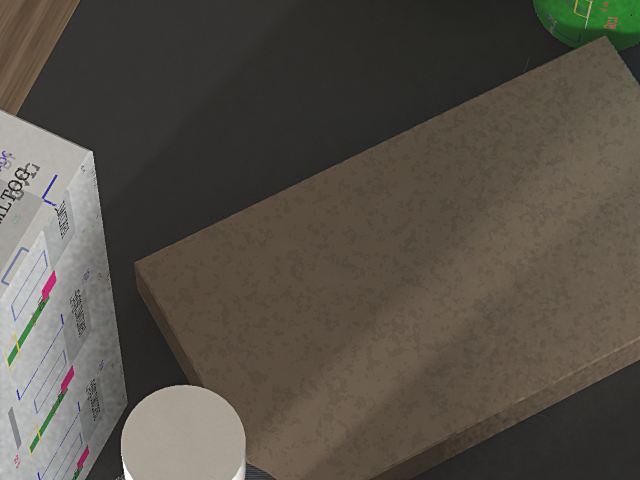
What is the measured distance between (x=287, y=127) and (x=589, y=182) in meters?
0.122

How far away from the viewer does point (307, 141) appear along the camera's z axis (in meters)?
0.961

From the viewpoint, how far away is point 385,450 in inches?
34.69

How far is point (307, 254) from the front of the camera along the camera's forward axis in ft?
2.993

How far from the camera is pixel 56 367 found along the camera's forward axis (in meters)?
0.791

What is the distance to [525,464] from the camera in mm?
909

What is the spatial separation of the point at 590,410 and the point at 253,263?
0.451 ft

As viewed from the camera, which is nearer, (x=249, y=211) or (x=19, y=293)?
(x=19, y=293)

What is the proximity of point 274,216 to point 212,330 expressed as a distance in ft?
0.168

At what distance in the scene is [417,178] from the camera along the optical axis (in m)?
0.926

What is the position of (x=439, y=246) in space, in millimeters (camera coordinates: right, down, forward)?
(44, 2, 915)

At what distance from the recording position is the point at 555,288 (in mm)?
909

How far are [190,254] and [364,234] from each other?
6.5cm

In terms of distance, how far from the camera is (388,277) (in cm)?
90.9

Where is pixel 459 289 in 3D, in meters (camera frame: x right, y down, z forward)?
(0.052, 0.018, 0.908)

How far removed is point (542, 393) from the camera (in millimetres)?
897

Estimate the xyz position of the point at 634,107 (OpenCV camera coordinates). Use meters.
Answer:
(0.120, -0.051, 0.941)

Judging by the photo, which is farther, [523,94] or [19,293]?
[523,94]

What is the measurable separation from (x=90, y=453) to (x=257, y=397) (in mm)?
64

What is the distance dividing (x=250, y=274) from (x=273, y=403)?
5.1 centimetres
